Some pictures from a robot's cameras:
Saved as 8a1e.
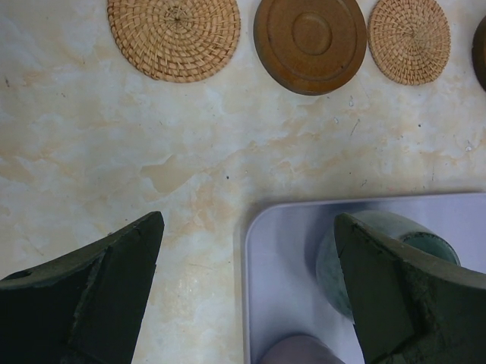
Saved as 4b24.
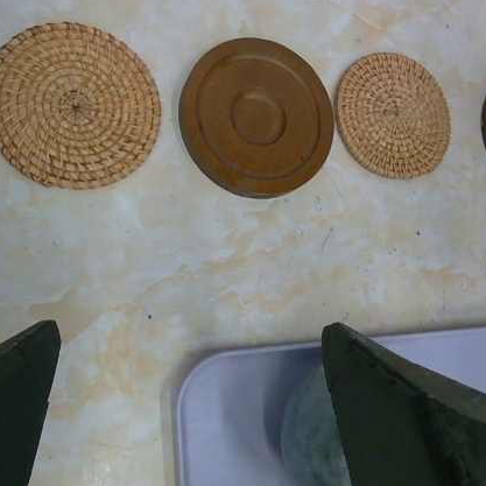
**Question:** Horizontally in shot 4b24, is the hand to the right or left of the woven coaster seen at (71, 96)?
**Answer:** Right.

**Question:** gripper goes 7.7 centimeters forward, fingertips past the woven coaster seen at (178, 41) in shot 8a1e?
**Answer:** No.

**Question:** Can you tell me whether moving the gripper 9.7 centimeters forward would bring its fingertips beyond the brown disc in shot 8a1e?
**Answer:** No.

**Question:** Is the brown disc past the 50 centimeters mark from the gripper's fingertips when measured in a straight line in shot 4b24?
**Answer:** No.

